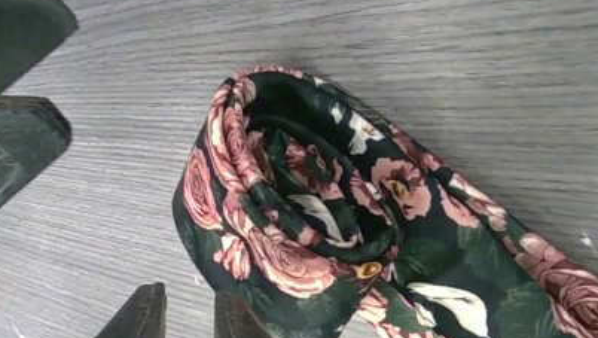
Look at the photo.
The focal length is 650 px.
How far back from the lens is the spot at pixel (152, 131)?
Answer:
about 234 mm
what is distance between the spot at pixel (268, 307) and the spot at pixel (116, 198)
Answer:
about 115 mm
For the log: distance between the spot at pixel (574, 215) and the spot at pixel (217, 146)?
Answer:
about 84 mm
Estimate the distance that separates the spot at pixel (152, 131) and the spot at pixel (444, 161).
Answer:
about 110 mm
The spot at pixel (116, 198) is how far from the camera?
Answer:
about 257 mm
